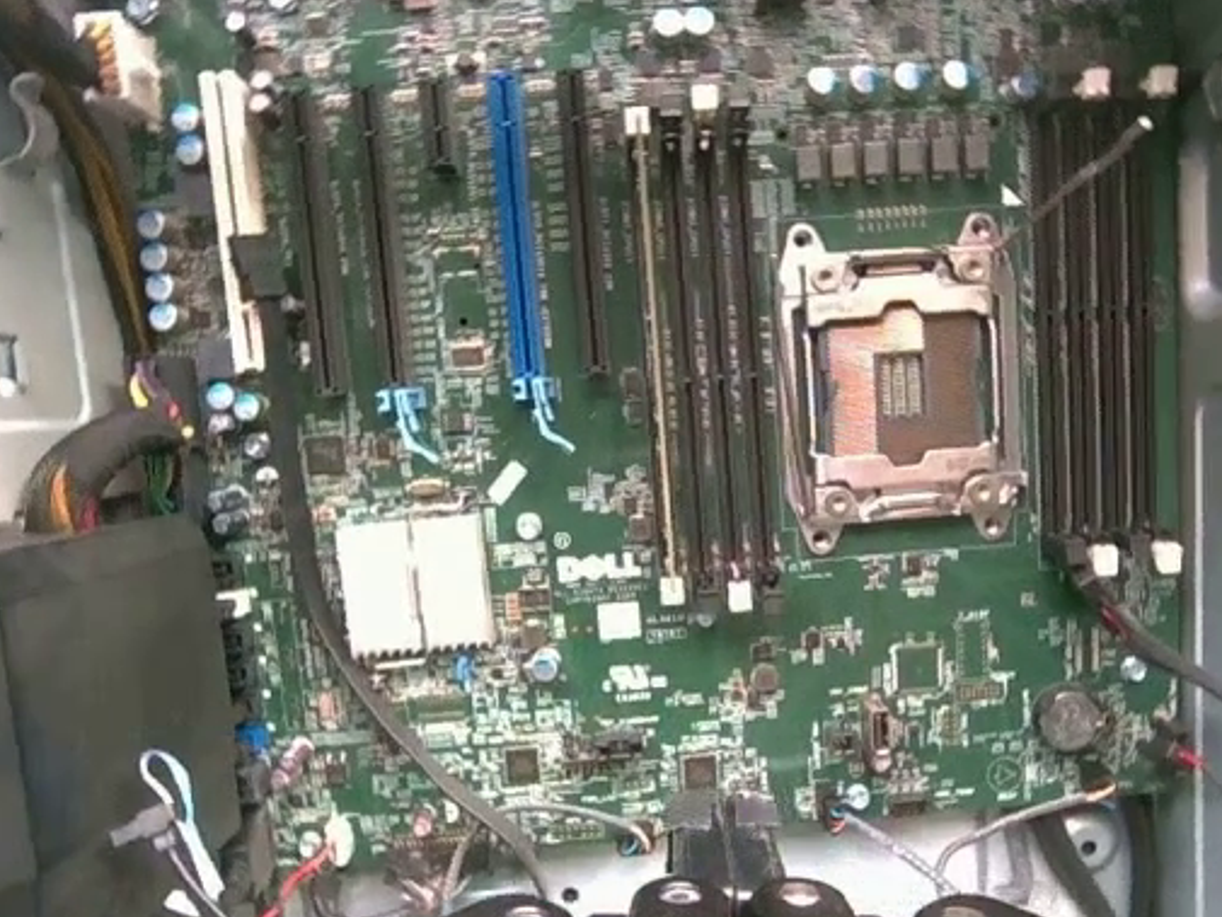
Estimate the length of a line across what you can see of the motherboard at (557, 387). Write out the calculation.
Physical span: about 30.7 cm
Opposite edges: (206, 413), (1174, 342)
Span in pixels = sqrt((1174 - 206)^2 + (413 - 342)^2) = 971 px
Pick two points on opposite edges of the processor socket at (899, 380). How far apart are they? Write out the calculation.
Physical span: about 8.4 cm
Opposite edges: (892, 250), (907, 518)
Span in pixels = sqrt((907 - 892)^2 + (518 - 250)^2) = 268 px
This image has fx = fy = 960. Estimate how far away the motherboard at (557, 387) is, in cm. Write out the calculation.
Distance from the camera = focal length * physical span / span in pixels = 960 * 30.7 / 971 = 30.4 cm
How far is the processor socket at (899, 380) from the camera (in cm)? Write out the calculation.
Distance from the camera = focal length * physical span / span in pixels = 960 * 8.4 / 268 = 30.1 cm
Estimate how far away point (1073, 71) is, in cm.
28.9
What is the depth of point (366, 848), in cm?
31.6
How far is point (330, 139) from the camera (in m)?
0.289
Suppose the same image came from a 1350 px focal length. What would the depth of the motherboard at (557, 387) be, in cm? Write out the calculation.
Distance from the camera = focal length * physical span / span in pixels = 1350 * 30.7 / 971 = 42.7 cm
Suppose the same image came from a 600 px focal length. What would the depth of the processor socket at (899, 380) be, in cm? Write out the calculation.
Distance from the camera = focal length * physical span / span in pixels = 600 * 8.4 / 268 = 18.8 cm
